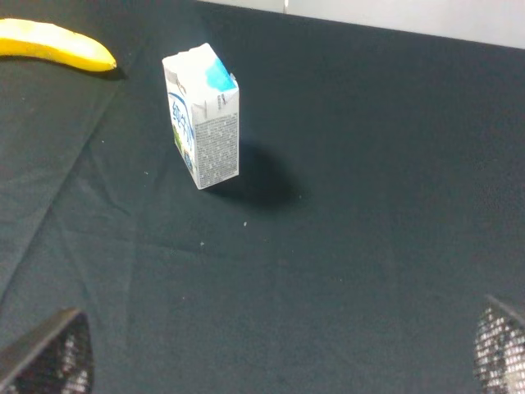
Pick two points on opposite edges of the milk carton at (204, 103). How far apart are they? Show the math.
Actual size ≈ 12.3 cm
Edges: (195, 47), (218, 183)
Apparent size = √((218 − 195)² + (183 − 47)²) = 138 px
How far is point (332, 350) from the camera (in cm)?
38.6
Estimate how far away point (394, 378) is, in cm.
37.7
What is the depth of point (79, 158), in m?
0.479
